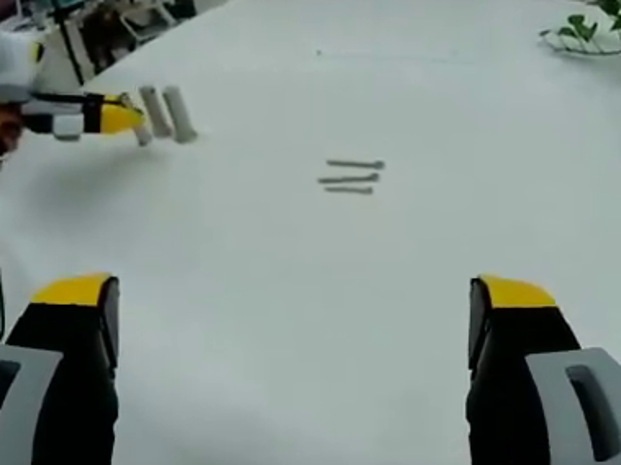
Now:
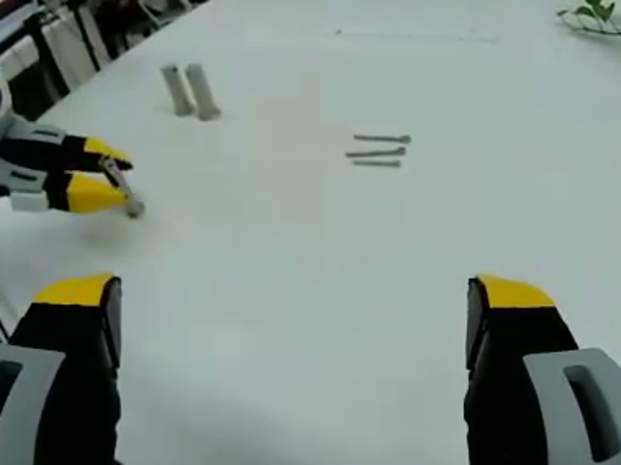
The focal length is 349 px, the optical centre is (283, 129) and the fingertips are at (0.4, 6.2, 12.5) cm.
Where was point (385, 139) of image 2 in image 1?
[359, 165]
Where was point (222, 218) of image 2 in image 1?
[197, 244]
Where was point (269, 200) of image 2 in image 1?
[243, 227]
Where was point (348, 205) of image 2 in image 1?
[320, 231]
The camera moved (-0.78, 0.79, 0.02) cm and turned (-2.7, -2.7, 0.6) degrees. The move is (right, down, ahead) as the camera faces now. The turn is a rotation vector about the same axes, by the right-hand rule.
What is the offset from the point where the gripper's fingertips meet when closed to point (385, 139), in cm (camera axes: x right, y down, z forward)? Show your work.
Same point in image 1: (359, 165)
Lens distortion: small
Without the rotation = (359, 165) rotated by (2.7, 2.7, -0.6) degrees = (376, 148)
Shift in x = 376 - 385 = -9 px, too small to triangulate
Depth ≈ 30.6 cm
Right of the camera ≈ 9.3 cm
Down from the camera ≈ 1.0 cm
Offset = (right, down, depth) - fingertips = (9.3, 1.0, 30.6) - (0.4, 6.2, 12.5) = (8.9, -5.2, 18.1) cm
Between the fingers? no
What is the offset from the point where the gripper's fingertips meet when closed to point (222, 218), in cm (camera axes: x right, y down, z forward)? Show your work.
Same point in image 1: (197, 244)
Lens distortion: small
Without the rotation = (197, 244) rotated by (2.7, 2.7, -0.6) degrees = (216, 226)
Shift in y = 226 - 218 = 8 px, too small to triangulate
Depth ≈ 26.6 cm
Right of the camera ≈ -4.8 cm
Down from the camera ≈ 7.1 cm
Offset = (right, down, depth) - fingertips = (-4.8, 7.1, 26.6) - (0.4, 6.2, 12.5) = (-5.2, 0.9, 14.1) cm
Between the fingers? no
